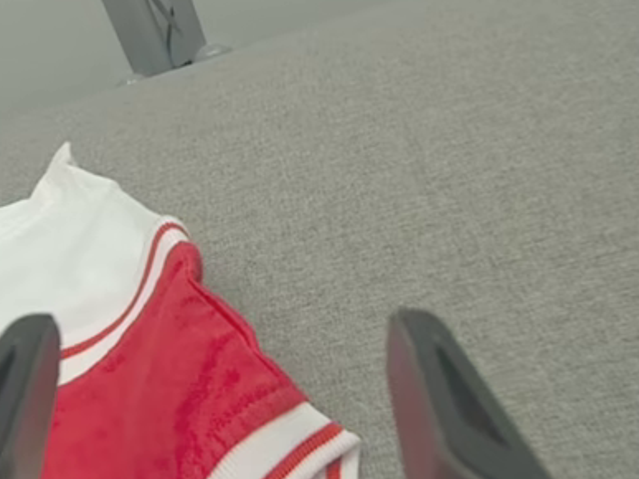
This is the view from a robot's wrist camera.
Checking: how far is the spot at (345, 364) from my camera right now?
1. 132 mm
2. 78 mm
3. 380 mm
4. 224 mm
4.

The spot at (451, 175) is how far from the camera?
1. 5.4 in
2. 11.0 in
2.

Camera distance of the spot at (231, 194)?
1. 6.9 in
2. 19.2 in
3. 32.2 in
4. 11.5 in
4.

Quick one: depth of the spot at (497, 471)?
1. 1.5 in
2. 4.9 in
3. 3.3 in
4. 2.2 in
3.

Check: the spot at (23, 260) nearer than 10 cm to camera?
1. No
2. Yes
1.

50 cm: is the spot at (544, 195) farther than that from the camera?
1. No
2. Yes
1.

